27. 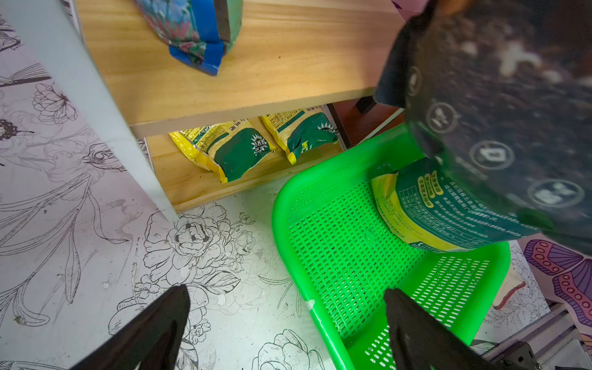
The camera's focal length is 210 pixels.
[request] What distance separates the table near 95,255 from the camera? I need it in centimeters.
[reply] 23.8 cm
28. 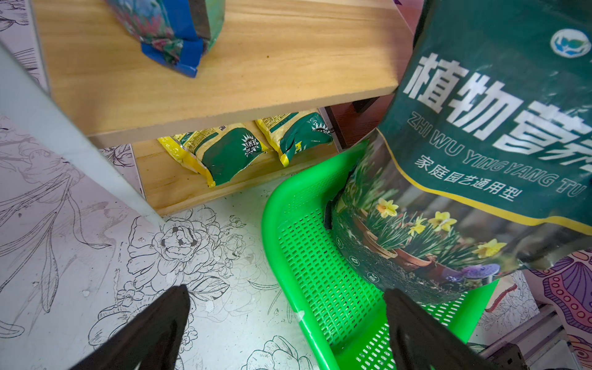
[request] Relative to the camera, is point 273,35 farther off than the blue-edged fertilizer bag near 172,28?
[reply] yep
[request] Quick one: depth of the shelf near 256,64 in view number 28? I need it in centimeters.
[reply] 12.8 cm
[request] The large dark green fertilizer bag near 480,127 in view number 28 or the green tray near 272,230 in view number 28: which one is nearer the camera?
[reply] the large dark green fertilizer bag
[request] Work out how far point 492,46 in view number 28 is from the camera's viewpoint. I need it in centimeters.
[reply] 12.3 cm
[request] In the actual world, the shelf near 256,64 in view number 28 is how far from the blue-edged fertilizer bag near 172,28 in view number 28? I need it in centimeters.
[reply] 4.7 cm
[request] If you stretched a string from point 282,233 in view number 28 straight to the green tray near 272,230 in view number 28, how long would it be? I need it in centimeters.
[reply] 10.1 cm
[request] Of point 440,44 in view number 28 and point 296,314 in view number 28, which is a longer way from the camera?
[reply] point 296,314 in view number 28
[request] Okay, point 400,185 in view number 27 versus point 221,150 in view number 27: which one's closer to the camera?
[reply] point 221,150 in view number 27
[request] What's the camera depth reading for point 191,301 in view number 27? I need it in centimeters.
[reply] 25.4 cm
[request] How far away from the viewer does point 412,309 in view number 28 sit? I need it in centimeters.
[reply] 8.0 cm
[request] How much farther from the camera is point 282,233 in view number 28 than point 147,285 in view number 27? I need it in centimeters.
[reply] 6.9 cm
